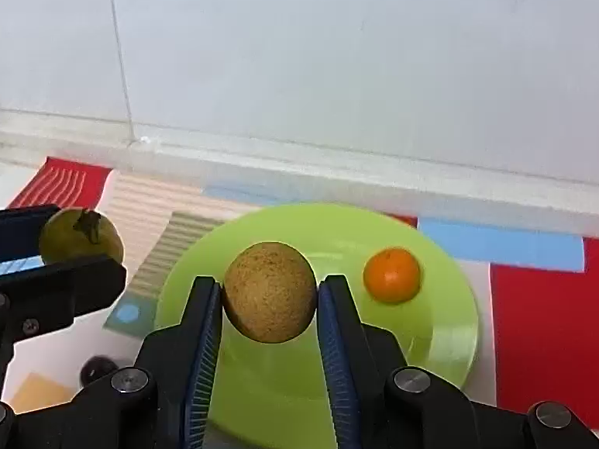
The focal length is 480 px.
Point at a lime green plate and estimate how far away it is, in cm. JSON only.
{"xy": [268, 400], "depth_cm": 25.8}
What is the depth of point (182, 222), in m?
0.41
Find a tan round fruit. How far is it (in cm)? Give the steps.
Position in the image: (268, 284)
Endpoints: (269, 242), (269, 343)
Apparent span = 343 - 242 = 101 px
Real span ≈ 2.5 cm
Depth = focal length * real span / apparent span = 480 * 2.5 / 101 = 11.9 cm
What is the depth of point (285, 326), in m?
0.11
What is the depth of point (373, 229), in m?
0.37
